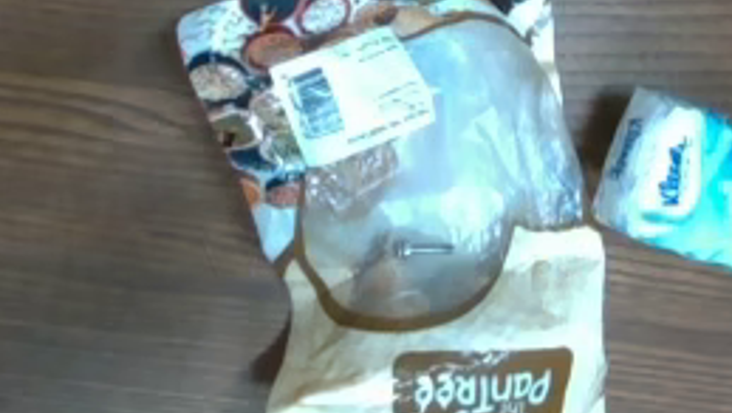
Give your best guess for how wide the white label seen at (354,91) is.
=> 4.7 cm
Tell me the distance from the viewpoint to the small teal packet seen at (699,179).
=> 33.3 cm
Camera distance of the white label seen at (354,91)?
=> 31.6 cm
